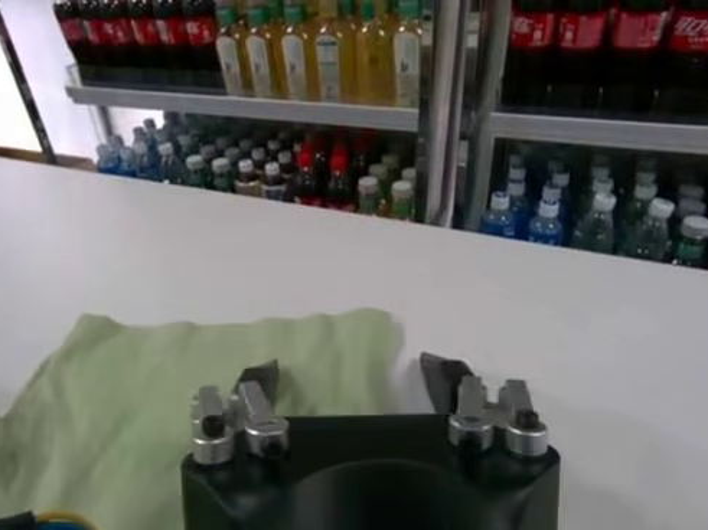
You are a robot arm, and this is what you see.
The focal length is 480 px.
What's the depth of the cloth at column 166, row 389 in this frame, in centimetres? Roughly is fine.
22 centimetres
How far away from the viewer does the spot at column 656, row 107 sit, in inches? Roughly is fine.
28 inches
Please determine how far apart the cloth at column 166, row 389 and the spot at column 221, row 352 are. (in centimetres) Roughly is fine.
3 centimetres
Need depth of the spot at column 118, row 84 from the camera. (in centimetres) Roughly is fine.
108 centimetres
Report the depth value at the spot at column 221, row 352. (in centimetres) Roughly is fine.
25 centimetres
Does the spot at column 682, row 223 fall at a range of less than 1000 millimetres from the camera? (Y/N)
Y
